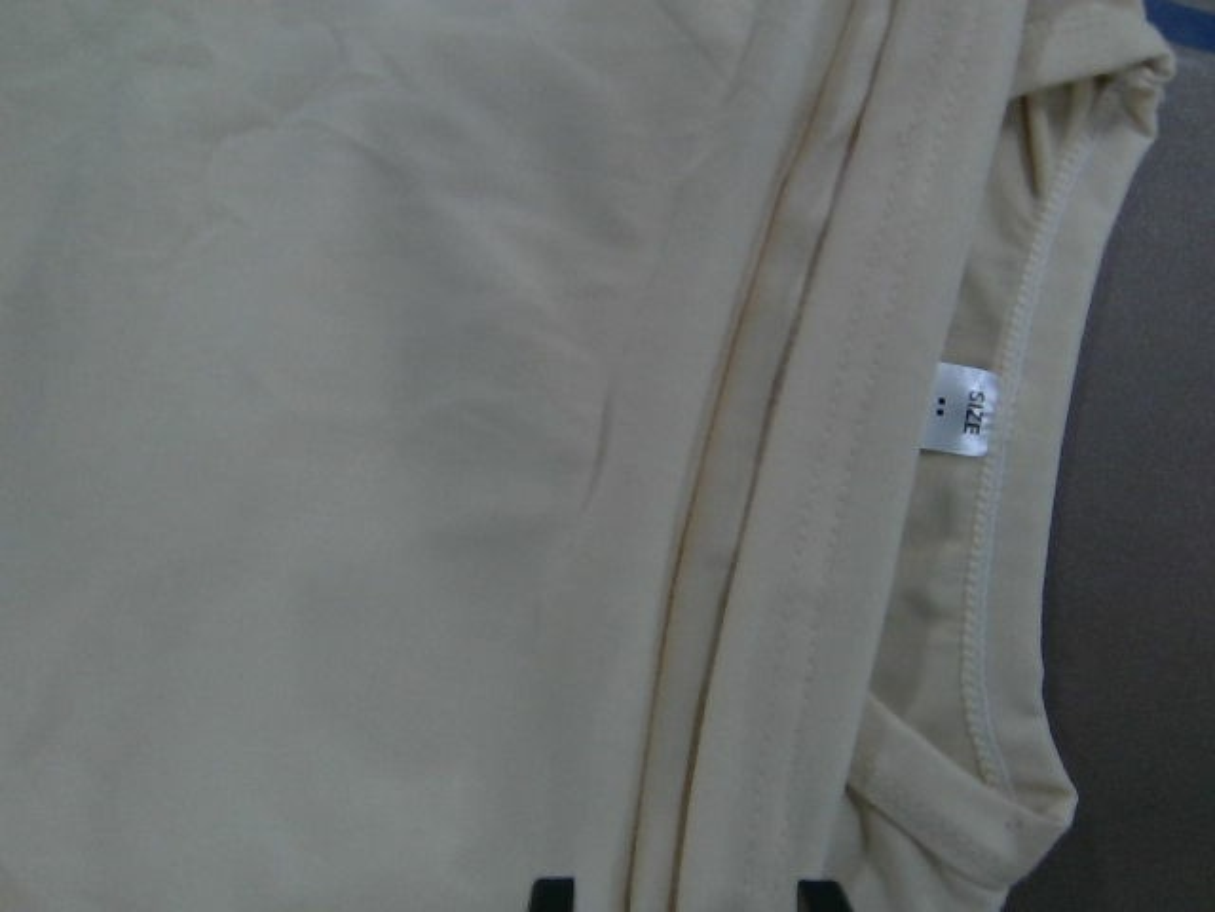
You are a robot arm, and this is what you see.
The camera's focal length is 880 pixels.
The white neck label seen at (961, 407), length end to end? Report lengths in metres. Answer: Around 0.021 metres, longest side.
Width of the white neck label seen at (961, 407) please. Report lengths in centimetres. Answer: Just about 1.4 centimetres.
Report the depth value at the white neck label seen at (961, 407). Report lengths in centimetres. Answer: Estimated at 20.0 centimetres.
